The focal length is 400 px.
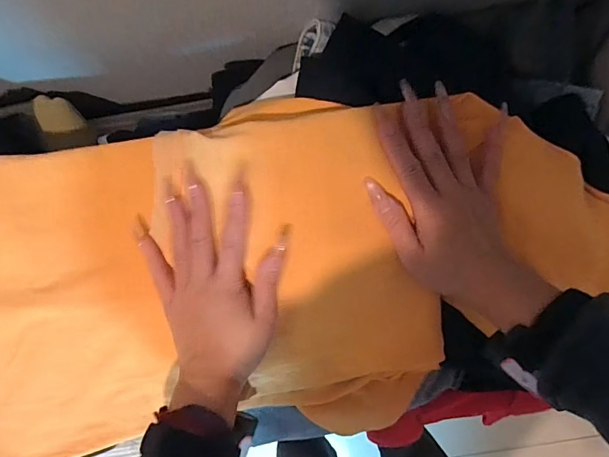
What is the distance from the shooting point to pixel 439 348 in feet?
1.16

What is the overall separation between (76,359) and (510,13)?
1.615 ft

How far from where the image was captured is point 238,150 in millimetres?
296

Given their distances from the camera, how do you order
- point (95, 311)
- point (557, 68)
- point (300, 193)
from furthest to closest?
point (557, 68), point (95, 311), point (300, 193)

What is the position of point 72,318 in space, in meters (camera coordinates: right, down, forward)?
(-0.197, 0.076, 0.334)

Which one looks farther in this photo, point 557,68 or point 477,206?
point 557,68

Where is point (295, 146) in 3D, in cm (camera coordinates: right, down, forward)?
(-0.7, -5.8, 29.3)

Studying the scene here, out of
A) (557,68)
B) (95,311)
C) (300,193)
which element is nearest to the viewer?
(300,193)

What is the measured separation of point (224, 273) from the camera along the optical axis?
30.5cm

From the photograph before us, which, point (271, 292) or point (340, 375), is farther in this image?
point (340, 375)

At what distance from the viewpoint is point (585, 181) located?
374mm

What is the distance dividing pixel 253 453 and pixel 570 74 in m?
0.77

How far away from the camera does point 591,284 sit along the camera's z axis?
0.40 m

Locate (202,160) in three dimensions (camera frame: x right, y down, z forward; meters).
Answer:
(-0.076, -0.050, 0.302)

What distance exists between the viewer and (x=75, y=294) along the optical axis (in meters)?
0.33

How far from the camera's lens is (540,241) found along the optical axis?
0.37 meters

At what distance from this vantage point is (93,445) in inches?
13.12

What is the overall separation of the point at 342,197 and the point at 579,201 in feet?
0.75

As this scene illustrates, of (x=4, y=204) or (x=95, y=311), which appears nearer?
(x=4, y=204)

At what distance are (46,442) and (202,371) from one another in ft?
0.57

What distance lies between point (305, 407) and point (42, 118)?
13.91 inches

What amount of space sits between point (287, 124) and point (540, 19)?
0.26 metres

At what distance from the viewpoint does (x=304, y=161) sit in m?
0.30
